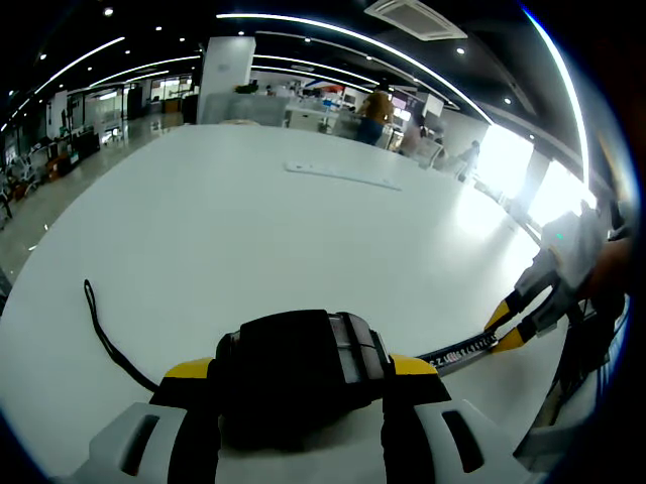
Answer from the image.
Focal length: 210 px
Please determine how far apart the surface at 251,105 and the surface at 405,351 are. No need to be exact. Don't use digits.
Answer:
One thousand two hundred thirty-three millimetres
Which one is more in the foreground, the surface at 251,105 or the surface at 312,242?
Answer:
The surface at 312,242
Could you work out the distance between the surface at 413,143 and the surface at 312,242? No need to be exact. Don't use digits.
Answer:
Three thousand seven hundred seventy-nine millimetres
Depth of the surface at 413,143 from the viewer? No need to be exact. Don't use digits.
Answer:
Three thousand ten millimetres
